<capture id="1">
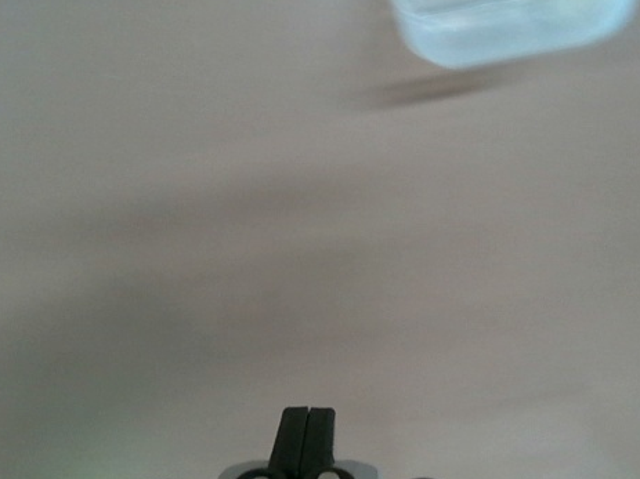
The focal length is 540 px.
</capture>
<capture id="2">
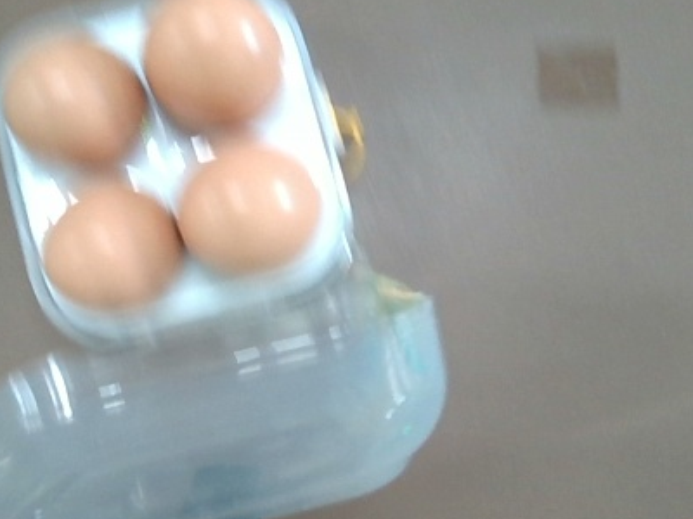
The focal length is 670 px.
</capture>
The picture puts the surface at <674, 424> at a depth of 9.5 inches.
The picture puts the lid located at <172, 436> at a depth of 7.0 inches.
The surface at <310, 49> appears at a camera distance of 9.5 inches.
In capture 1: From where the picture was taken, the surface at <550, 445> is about 17.4 inches away.
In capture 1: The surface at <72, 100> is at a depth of 13.8 inches.
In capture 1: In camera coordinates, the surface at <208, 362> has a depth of 16.5 inches.
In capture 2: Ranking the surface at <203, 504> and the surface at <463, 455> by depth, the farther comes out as the surface at <463, 455>.
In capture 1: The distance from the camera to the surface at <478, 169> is 14.2 inches.
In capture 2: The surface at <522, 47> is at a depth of 9.8 inches.
